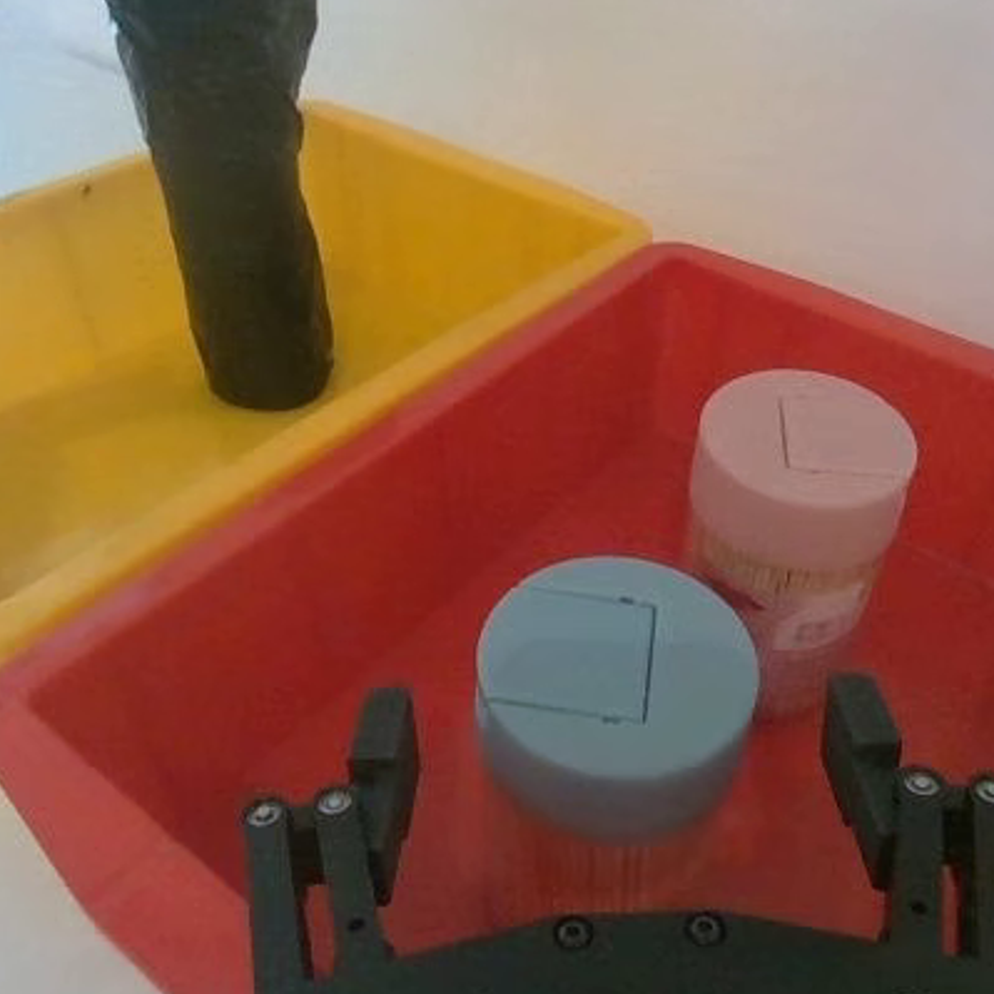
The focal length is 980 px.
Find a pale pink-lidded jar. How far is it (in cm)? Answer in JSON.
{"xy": [803, 452], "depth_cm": 22.4}
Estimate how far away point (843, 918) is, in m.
0.230
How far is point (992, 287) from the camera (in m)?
0.338
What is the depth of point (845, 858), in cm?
24.0
